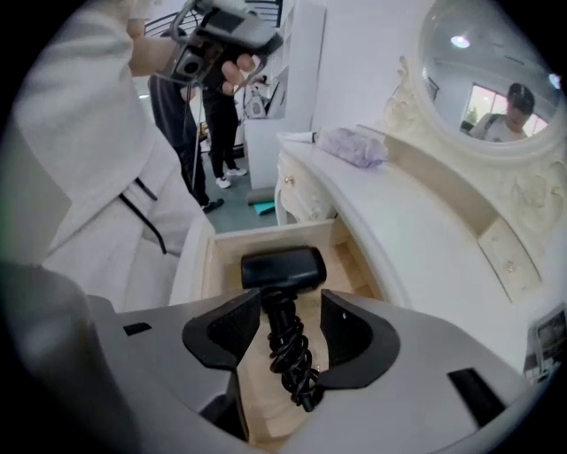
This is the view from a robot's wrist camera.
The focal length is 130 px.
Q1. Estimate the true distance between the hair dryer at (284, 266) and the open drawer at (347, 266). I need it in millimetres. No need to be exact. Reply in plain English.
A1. Straight-line distance, the hair dryer at (284, 266) to the open drawer at (347, 266): 151 mm.

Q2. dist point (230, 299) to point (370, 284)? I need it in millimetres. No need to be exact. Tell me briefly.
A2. As the crow flies, point (230, 299) to point (370, 284) is 240 mm.

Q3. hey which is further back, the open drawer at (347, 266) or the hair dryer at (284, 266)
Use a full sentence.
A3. Measured from the camera, the farther of the open drawer at (347, 266) and the hair dryer at (284, 266) is the open drawer.

